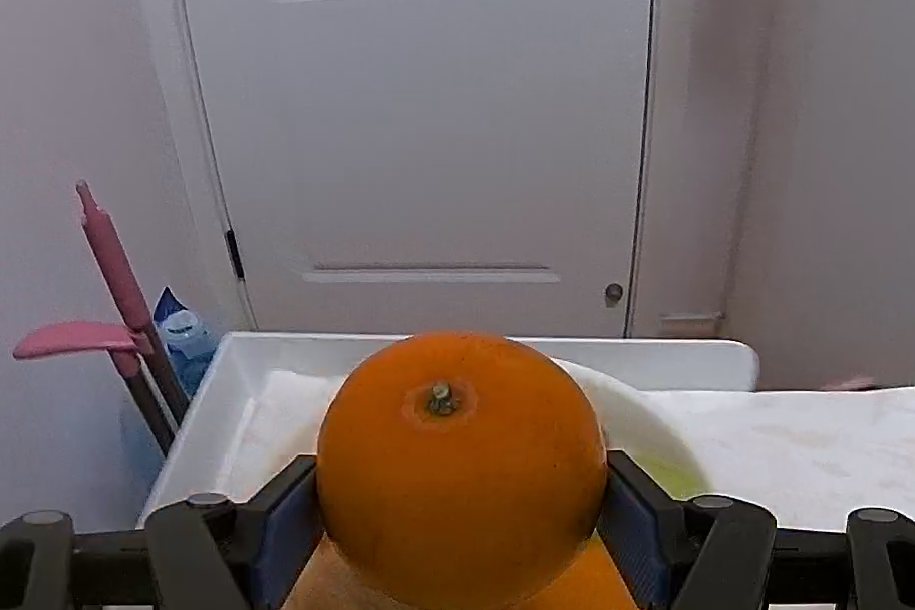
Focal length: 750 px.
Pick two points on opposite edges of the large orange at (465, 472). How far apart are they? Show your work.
Real size ≈ 5.2 cm
Opposite edges: (318, 466), (605, 479)
Apparent size = √((605 - 318)² + (479 - 466)²) = 287 px
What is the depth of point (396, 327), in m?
1.516
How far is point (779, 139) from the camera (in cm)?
107.5
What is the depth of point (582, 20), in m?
1.109
